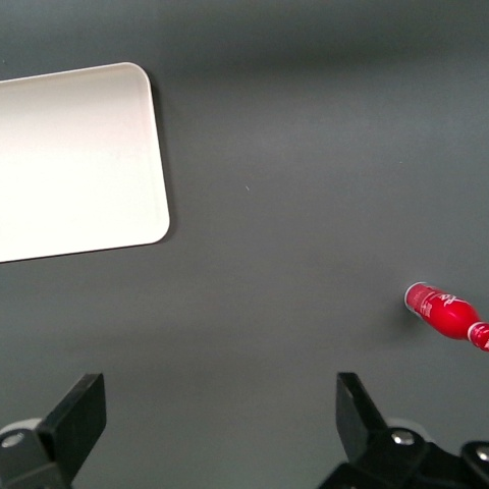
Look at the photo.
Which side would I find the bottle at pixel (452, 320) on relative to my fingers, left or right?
Should be right.
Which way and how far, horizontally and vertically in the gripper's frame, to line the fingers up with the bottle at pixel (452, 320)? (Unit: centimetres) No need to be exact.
It's 26 centimetres to the right and 8 centimetres down in the gripper's frame.
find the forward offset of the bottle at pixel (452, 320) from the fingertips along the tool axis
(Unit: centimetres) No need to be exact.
Estimated 31 centimetres.
